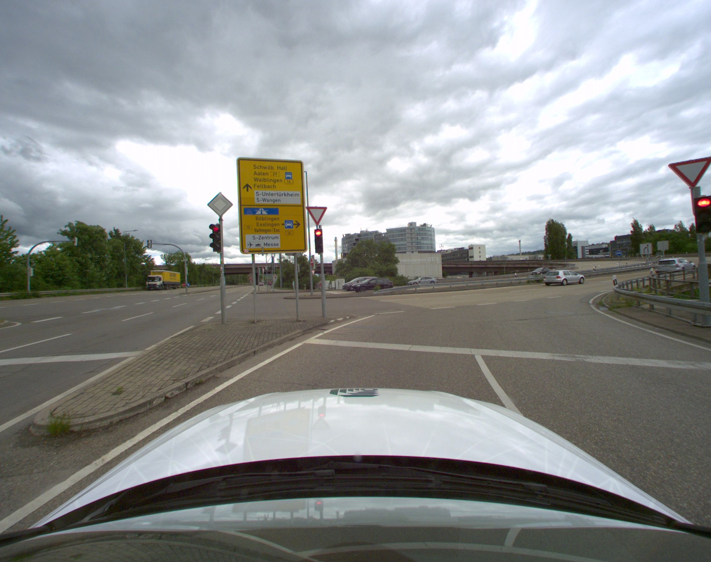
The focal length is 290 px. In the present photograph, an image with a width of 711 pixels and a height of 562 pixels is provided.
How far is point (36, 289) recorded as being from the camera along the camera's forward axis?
3294 centimetres

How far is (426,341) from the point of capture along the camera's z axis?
6781 mm

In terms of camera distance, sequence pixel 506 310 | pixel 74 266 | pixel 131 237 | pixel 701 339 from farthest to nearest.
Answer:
pixel 131 237 → pixel 74 266 → pixel 506 310 → pixel 701 339

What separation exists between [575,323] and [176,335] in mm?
11788

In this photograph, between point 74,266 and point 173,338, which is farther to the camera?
point 74,266

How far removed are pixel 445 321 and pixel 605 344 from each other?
168 inches

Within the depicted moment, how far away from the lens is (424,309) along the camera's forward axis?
13.7 m

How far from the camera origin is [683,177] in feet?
26.1

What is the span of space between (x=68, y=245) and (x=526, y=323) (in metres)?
53.2

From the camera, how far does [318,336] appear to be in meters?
7.53

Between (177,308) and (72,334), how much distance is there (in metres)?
8.51

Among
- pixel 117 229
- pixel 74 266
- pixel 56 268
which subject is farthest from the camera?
pixel 117 229

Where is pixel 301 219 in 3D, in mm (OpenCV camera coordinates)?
(-1915, -2158, 10385)

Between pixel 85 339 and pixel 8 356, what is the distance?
5.64 feet

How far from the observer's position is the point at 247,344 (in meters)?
6.28

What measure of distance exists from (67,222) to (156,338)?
46988mm

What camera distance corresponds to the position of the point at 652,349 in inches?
234

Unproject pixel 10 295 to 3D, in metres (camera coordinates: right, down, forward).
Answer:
(-33.16, 1.39, 27.65)

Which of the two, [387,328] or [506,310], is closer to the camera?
[387,328]

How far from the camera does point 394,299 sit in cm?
2020

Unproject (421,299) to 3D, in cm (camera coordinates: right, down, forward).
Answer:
(439, 119, 1977)

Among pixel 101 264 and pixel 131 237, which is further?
pixel 131 237

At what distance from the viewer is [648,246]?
44493 millimetres
